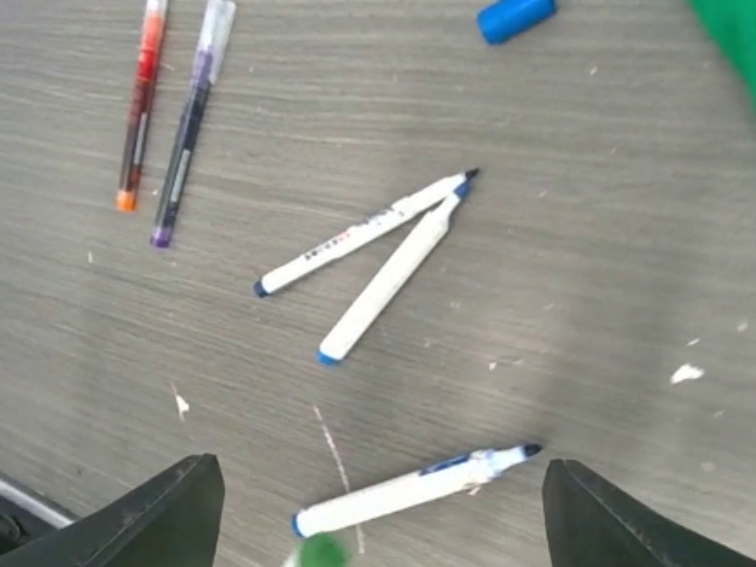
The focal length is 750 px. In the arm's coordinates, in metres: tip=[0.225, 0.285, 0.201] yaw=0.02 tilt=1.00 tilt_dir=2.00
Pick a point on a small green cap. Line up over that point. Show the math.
Small green cap: pixel (322, 554)
Going straight down, the gripper lands at: (621, 432)
Error right in the image ≈ -0.022 m
Error up in the image ≈ -0.021 m
Image right, in the arm's axes = (cos(yaw), sin(yaw)) = (cos(0.02), sin(0.02)) = (1.000, 0.020)
Image up, in the arm's axes = (-sin(yaw), cos(yaw)) = (-0.020, 1.000)
Move = error right × image right + error up × image up = -0.022 × (1.000, 0.020) + (-0.021) × (-0.020, 1.000) = (-0.022, -0.021) m
Goal = tip + move = (0.225, 0.285) + (-0.022, -0.021) = (0.203, 0.264) m
Length of the move = √((-0.022)² + (-0.021)²) = 0.030 m
Lined up before the move (within 0.02 m)? 0.030 ≥ 0.02, so no
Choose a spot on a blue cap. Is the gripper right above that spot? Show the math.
Blue cap: pixel (526, 6)
Going straight down, the gripper lands at: (621, 432)
Error right in the image ≈ -0.031 m
Error up in the image ≈ 0.177 m
Image right, in the arm's axes = (cos(yaw), sin(yaw)) = (cos(0.02), sin(0.02)) = (1.000, 0.020)
Image up, in the arm's axes = (-sin(yaw), cos(yaw)) = (-0.020, 1.000)
Move = error right × image right + error up × image up = -0.031 × (1.000, 0.020) + 0.177 × (-0.020, 1.000) = (-0.035, 0.176) m
Goal = tip + move = (0.225, 0.285) + (-0.035, 0.176) = (0.190, 0.461) m
Length of the move = √((-0.035)² + 0.176²) = 0.179 m
Lined up (within 0.02 m)? 0.179 ≥ 0.02, so no
